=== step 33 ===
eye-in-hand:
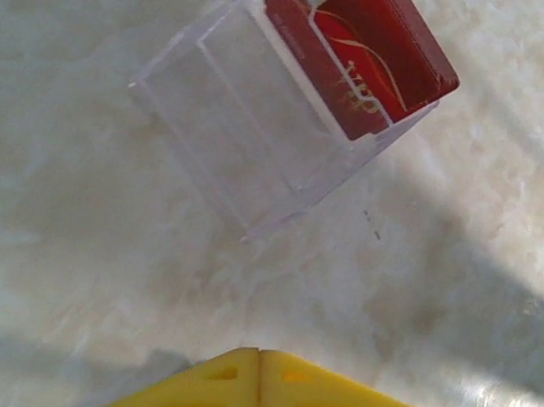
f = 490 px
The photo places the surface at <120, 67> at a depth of 249 mm.
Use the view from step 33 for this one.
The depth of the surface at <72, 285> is 223 mm.
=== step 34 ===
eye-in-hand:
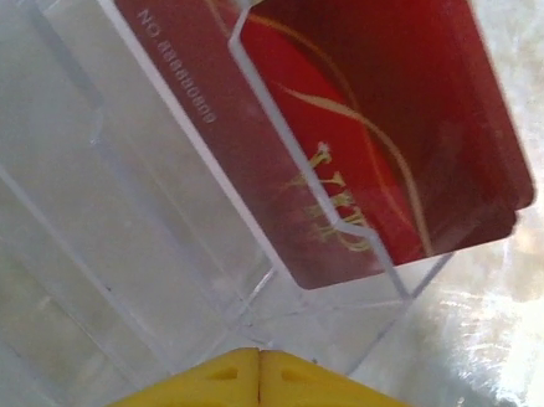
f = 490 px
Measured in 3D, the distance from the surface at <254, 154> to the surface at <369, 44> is 35 mm.
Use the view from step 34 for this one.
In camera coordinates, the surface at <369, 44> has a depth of 91 mm.
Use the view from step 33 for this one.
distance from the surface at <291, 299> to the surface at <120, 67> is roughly 156 mm
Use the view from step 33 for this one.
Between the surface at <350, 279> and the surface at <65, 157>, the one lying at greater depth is the surface at <350, 279>.
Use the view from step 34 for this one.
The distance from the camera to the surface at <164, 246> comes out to 142 mm.
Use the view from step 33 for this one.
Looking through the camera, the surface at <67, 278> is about 223 mm away.
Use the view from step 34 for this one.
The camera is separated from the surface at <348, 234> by 118 mm.
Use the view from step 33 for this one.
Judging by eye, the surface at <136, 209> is 243 mm from the camera.
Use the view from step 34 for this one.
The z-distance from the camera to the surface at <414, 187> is 107 mm.
